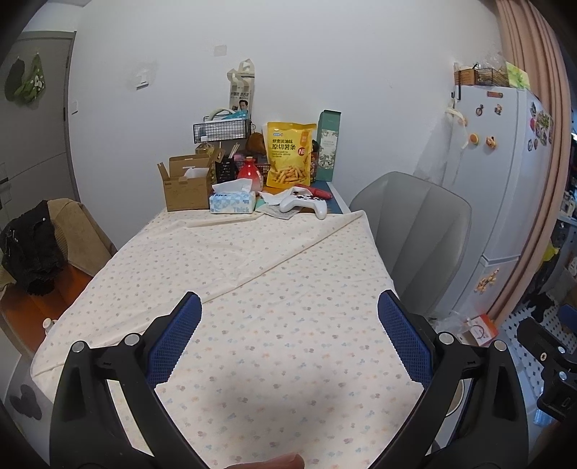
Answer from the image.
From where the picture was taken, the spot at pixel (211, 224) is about 625 millimetres away.
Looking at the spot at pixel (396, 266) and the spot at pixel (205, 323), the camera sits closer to the spot at pixel (205, 323).
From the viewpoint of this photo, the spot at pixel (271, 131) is 860 millimetres away.
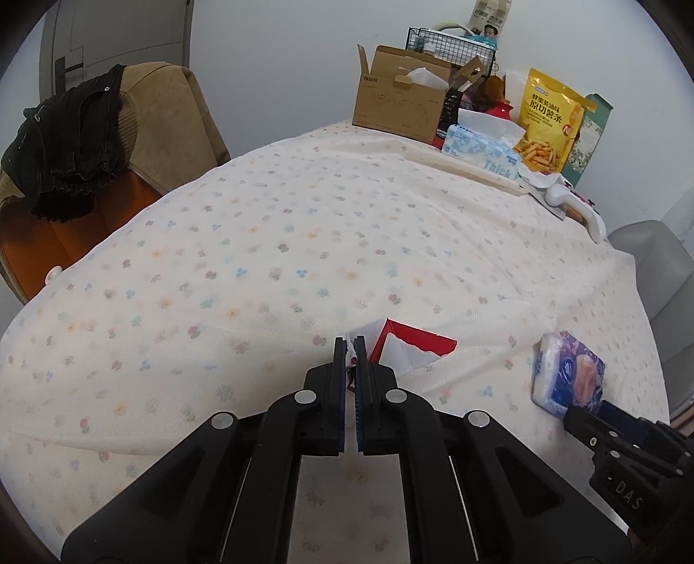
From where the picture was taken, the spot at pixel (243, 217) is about 209 millimetres away.
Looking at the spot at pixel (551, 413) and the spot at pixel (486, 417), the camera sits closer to the spot at pixel (486, 417).
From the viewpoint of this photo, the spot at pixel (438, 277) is 195 millimetres away.
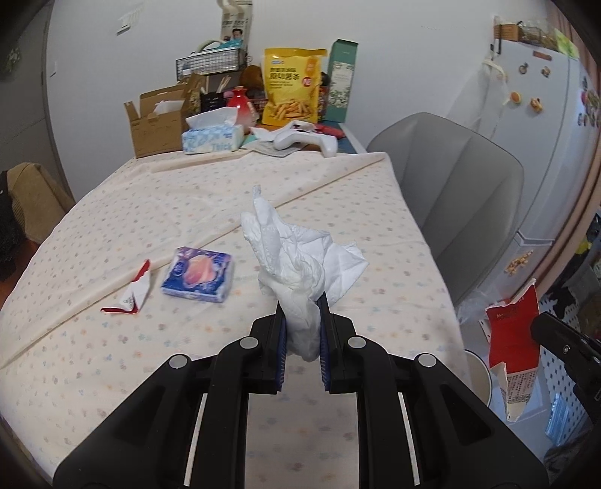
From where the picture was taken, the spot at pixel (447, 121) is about 508 millimetres away.
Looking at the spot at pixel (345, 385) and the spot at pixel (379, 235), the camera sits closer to the spot at pixel (345, 385).
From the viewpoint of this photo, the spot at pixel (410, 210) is 613 millimetres away.
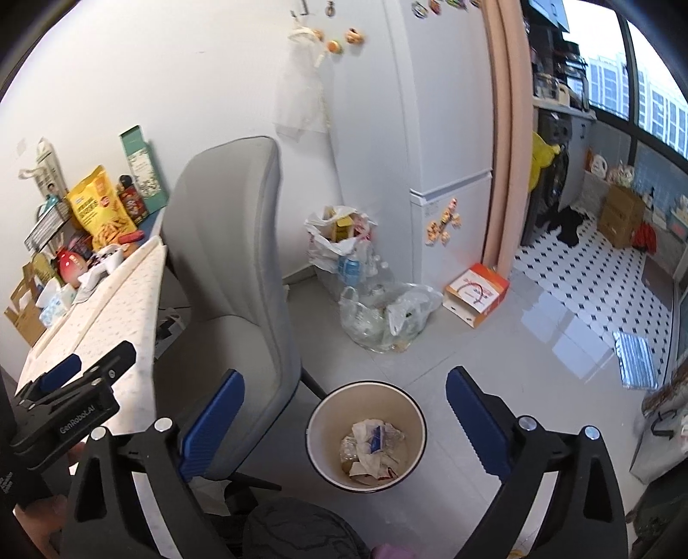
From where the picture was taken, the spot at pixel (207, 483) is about 719 millimetres away.
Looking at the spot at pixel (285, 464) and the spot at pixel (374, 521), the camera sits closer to the spot at pixel (374, 521).
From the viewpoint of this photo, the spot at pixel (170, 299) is 1052 millimetres away.
